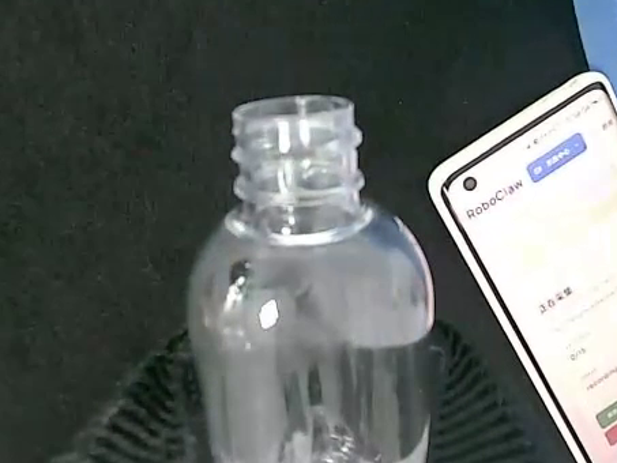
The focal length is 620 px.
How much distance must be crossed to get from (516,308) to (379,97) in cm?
9.3

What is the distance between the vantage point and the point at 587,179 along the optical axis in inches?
8.76

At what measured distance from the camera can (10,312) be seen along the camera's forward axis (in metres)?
0.21

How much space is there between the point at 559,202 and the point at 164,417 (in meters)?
0.17

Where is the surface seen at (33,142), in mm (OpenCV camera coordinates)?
(-86, -28, 201)

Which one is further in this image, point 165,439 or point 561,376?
point 561,376

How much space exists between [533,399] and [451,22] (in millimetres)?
145

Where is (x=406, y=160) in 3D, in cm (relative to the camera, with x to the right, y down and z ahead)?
(3.4, -2.5, 21.6)

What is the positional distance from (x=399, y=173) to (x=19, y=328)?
0.452 feet

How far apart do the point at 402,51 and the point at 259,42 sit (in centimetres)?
4.8

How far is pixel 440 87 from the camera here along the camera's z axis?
0.21 meters

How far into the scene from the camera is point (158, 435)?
0.327 ft

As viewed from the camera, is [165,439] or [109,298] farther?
[109,298]

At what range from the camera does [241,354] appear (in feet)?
0.37

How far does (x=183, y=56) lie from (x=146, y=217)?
5.3cm

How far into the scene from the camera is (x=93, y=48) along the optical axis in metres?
0.20

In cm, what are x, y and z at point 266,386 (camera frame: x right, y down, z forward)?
(-0.8, 2.8, 11.2)

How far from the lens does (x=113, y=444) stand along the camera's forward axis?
9.5 cm

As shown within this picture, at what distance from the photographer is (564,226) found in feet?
0.73

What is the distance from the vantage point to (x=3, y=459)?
0.703 ft
